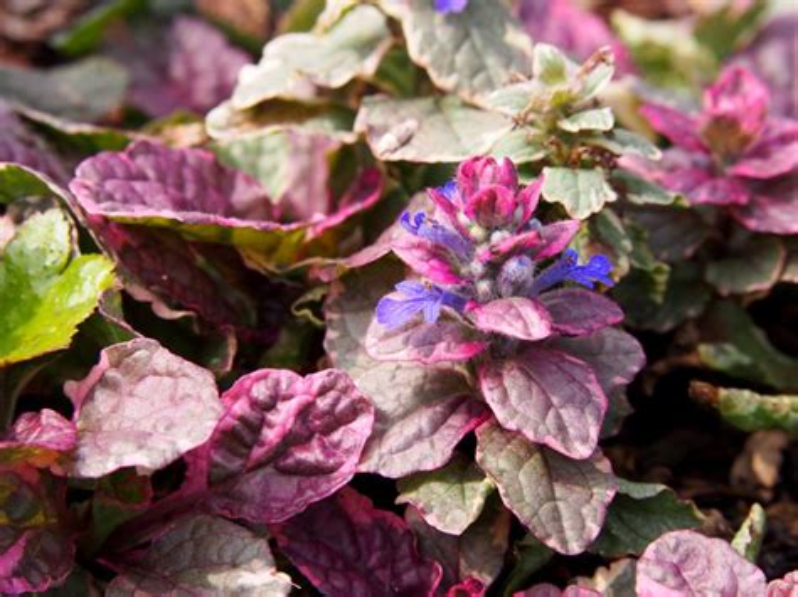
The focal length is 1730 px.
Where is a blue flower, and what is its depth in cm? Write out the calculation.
Location: (416, 303)
Edge pixels: (377, 310), (462, 296)
Span in the image = sqrt((462 - 377)^2 + (310 - 296)^2) = 86 px
Physical span ≈ 1.5 cm
Distance = focal length * physical span / span in the image = 1730 * 1.5 / 86 = 30.2 cm
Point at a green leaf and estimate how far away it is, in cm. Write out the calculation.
Location: (428, 128)
Edge pixels: (356, 125), (507, 132)
Span in the image = sqrt((507 - 356)^2 + (132 - 125)^2) = 151 px
Physical span ≈ 3.1 cm
Distance = focal length * physical span / span in the image = 1730 * 3.1 / 151 = 35.5 cm
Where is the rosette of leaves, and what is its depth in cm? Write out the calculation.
Location: (492, 357)
Edge pixels: (445, 189), (549, 545)
Span in the image = sqrt((549 - 445)^2 + (545 - 189)^2) = 371 px
Physical span ≈ 6.6 cm
Distance = focal length * physical span / span in the image = 1730 * 6.6 / 371 = 30.8 cm
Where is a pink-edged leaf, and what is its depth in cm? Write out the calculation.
Location: (396, 385)
Edge pixels: (342, 280), (440, 466)
Span in the image = sqrt((440 - 342)^2 + (466 - 280)^2) = 210 px
Physical span ≈ 3.9 cm
Distance = focal length * physical span / span in the image = 1730 * 3.9 / 210 = 32.1 cm
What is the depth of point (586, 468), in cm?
31.4
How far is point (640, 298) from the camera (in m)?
0.368
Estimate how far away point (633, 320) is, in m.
0.369
